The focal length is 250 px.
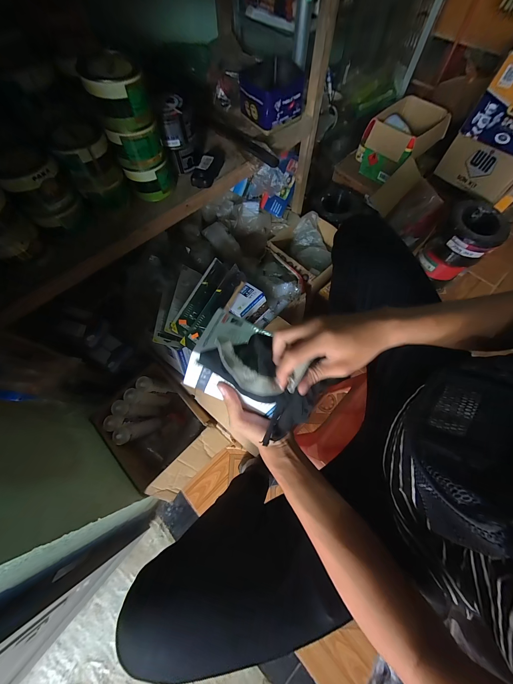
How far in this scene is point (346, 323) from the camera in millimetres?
288

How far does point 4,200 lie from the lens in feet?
1.409

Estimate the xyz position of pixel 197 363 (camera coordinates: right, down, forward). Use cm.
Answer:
(-7.0, 2.6, 29.5)

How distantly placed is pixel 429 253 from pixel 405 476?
1051mm

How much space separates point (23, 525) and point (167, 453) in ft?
1.529

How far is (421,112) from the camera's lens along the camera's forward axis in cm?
96.9

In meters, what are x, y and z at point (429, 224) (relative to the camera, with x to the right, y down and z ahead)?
(0.731, -0.498, 1.043)

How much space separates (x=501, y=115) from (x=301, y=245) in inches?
30.35

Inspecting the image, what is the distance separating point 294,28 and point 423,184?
677 millimetres

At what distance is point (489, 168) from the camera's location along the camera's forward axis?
0.967 metres

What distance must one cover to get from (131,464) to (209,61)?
117.1cm

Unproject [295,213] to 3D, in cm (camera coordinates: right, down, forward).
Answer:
(16.3, -53.4, 102.2)

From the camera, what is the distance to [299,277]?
939 millimetres

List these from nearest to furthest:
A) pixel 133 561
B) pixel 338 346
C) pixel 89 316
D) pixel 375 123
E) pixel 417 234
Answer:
1. pixel 338 346
2. pixel 89 316
3. pixel 133 561
4. pixel 375 123
5. pixel 417 234

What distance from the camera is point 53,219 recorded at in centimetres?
48.1

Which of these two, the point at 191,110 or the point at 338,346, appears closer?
the point at 338,346

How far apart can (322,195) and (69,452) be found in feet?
4.212

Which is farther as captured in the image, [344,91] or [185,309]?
[344,91]

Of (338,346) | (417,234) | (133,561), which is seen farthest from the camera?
(417,234)

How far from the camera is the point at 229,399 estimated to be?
1.032ft

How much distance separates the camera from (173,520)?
2.717ft

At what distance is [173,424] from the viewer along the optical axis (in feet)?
2.911
